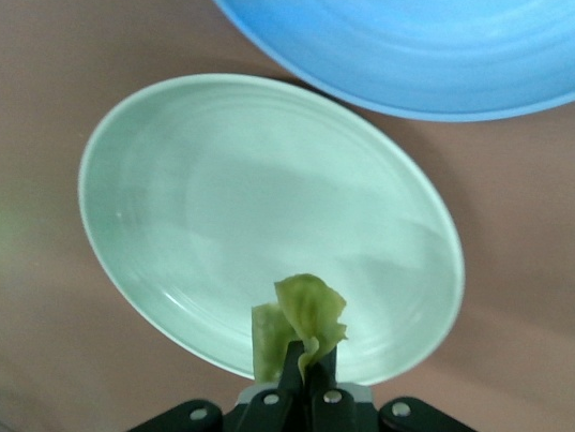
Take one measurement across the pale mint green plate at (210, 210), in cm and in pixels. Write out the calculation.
Physical size ≈ 18.6 cm
Edge pixels: (90, 138), (451, 326)
Size in the image = sqrt((451 - 90)^2 + (326 - 138)^2) = 407 px
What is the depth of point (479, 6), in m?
0.142
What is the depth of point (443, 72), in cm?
14.7
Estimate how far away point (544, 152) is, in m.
0.172
